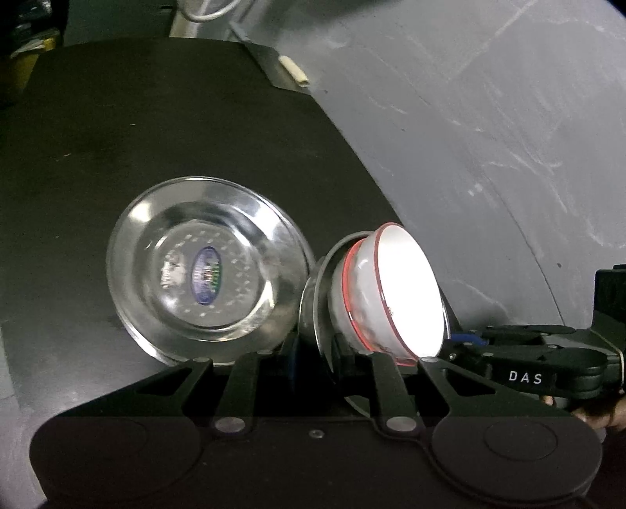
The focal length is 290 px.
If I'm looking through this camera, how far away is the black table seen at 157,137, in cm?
26.0
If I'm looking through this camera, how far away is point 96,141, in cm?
21.8
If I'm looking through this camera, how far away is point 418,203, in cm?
39.0
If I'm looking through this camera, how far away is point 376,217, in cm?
38.2
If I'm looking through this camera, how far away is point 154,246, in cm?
19.8
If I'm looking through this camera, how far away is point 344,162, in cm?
40.4
